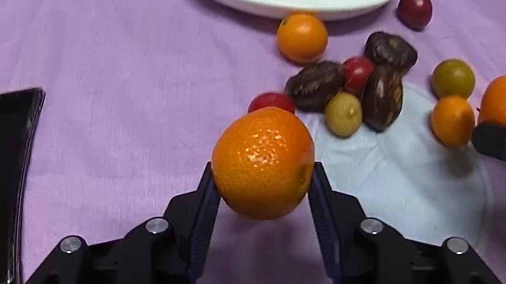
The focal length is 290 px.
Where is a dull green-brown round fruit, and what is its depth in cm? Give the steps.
Pixel: (342, 111)
Edge pixels: (329, 129), (358, 100)
Span in the image = sqrt((358 - 329)^2 + (129 - 100)^2) = 41 px
Real span: about 2.7 cm
Distance = focal length * real span / span in the image = 290 * 2.7 / 41 = 19.1 cm
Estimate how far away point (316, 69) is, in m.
0.188
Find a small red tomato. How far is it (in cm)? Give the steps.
Pixel: (273, 98)
Edge pixels: (252, 102), (292, 102)
Span in the image = 292 - 252 = 40 px
Real span: about 2.5 cm
Distance = focal length * real span / span in the image = 290 * 2.5 / 40 = 18.1 cm
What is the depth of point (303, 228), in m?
0.155
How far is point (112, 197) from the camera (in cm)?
15.3
